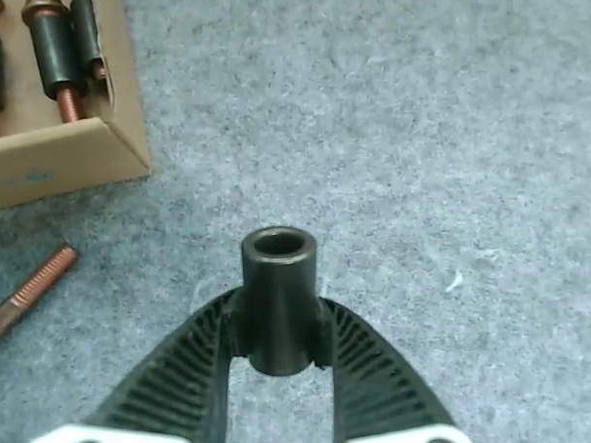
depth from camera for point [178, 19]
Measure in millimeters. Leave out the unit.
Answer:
220
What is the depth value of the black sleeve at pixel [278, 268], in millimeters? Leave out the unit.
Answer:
102
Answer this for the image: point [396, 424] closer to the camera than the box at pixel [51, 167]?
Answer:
yes
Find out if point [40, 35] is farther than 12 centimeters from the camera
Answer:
yes
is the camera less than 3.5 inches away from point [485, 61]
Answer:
no
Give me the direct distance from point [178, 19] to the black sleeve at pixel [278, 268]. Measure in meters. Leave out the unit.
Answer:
0.170
